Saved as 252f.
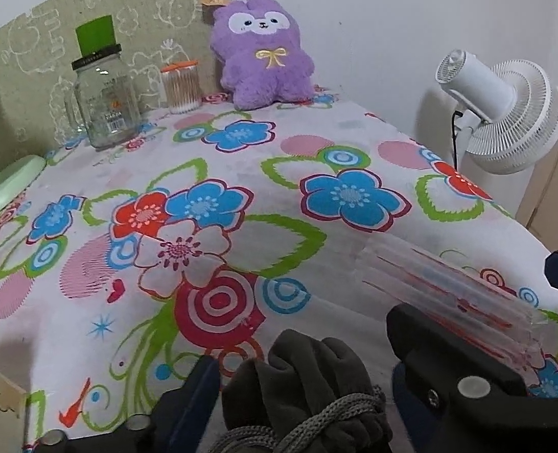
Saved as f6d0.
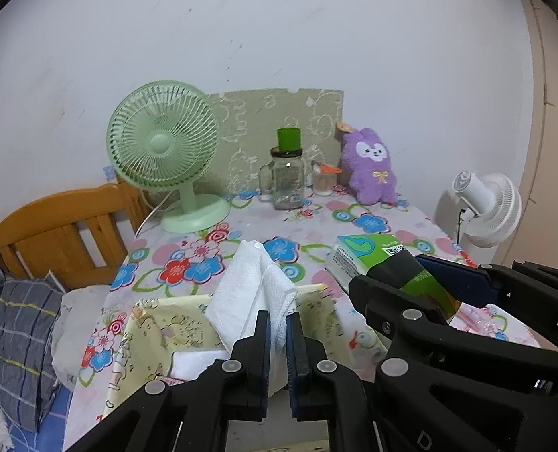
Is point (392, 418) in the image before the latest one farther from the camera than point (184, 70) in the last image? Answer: No.
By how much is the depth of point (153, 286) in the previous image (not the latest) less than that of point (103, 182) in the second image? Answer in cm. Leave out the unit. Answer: 40.0
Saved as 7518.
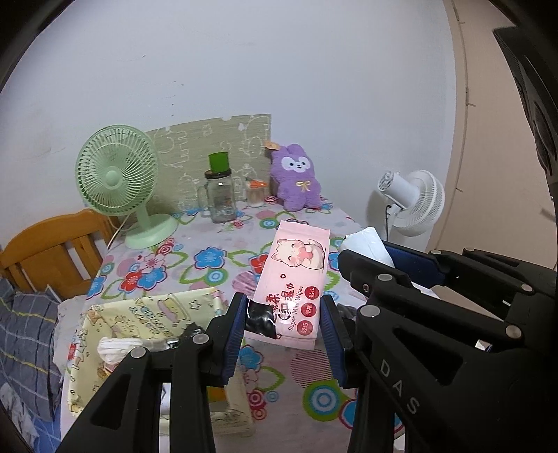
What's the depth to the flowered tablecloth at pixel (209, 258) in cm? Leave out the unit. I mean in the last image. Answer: 44.6
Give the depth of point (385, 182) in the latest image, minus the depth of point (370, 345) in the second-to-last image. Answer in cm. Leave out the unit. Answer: 45.2
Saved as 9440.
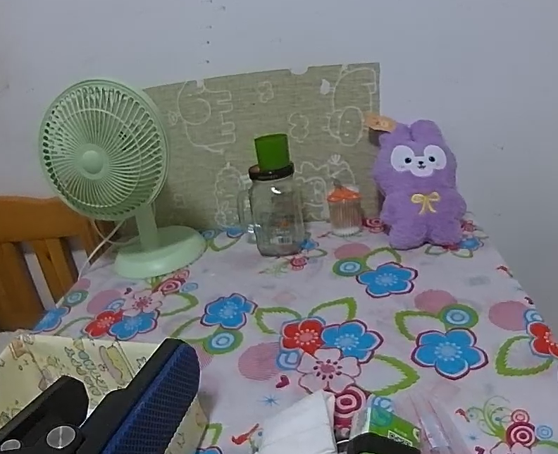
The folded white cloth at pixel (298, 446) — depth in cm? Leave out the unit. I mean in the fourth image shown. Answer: 29.7
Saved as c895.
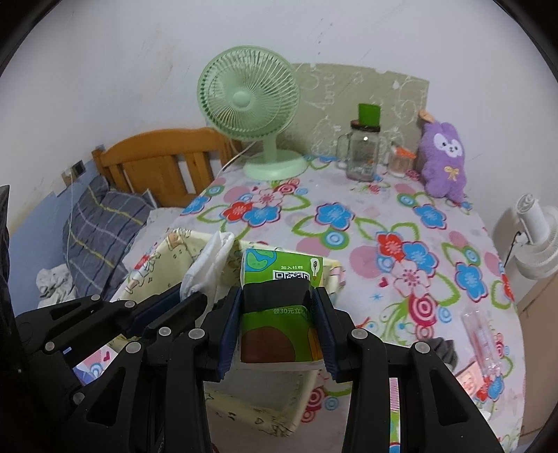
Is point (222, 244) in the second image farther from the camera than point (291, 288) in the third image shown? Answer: Yes.
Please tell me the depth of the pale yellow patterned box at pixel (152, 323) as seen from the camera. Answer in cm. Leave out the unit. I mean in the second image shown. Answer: 21.7
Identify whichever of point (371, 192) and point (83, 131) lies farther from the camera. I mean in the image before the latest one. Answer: point (371, 192)
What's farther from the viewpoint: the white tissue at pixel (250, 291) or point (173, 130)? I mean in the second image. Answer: point (173, 130)
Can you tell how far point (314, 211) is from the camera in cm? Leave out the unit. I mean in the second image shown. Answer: 57.0
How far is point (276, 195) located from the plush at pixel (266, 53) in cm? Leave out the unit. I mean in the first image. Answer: 27.0
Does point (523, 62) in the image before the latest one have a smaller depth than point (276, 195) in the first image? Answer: No.
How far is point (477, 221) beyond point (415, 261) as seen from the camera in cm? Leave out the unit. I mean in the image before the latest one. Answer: 15.9
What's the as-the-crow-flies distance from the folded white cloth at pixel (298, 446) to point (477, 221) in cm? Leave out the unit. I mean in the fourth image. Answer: 63.2
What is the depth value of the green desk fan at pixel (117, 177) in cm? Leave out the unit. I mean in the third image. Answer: 33.5
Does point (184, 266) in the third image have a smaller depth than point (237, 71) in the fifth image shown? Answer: No.
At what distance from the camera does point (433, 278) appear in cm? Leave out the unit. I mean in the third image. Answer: 9.6
